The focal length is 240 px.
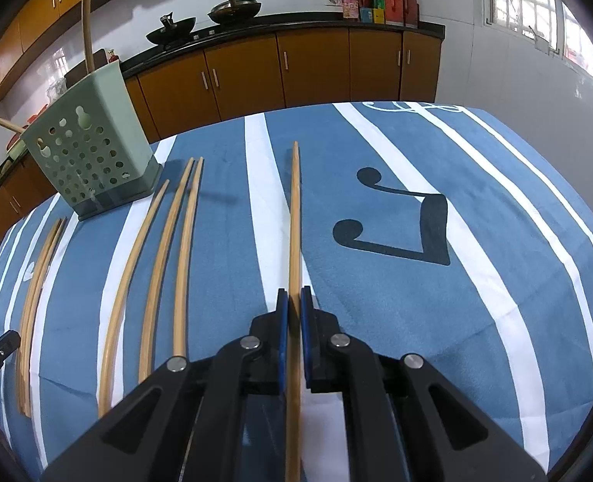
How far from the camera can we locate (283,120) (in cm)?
28.5

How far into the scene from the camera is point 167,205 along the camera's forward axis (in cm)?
19.8

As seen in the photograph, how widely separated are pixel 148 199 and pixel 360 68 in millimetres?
1466

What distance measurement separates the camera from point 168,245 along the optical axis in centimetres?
16.5

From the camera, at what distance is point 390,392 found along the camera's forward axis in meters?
0.065

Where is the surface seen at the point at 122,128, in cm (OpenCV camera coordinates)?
(-16.1, -10.3, 15.7)

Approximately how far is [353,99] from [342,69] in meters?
0.228

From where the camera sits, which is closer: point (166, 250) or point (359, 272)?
point (359, 272)

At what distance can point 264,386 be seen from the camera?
65mm

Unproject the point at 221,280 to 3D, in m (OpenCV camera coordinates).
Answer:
(-0.048, 0.025, 0.145)

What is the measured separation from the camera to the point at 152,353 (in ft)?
0.374

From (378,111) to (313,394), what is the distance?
35.0cm

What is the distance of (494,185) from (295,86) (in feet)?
4.249

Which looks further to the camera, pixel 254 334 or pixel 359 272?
pixel 359 272

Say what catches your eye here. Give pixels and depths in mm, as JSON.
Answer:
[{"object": "slender wooden chopstick", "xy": [293, 217], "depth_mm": 170}]

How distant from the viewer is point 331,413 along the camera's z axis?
9.3cm

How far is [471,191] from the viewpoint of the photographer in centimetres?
18.0

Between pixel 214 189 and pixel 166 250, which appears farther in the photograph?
pixel 214 189
